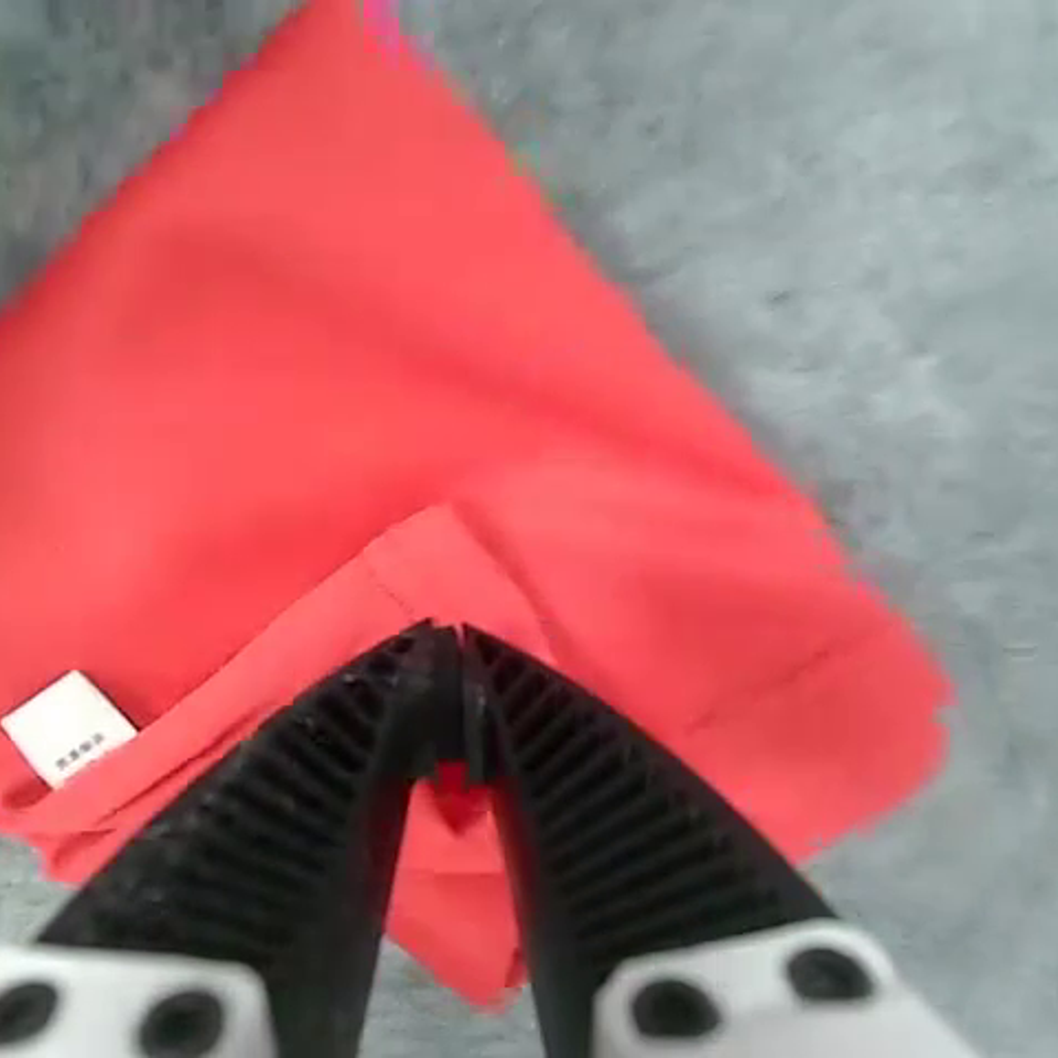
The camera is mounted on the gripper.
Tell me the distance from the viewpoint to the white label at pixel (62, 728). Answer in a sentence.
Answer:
The white label at pixel (62, 728) lies at roughly 19.2cm from the camera.
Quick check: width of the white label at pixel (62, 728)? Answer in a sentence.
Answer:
The real width of the white label at pixel (62, 728) is roughly 2.1cm.
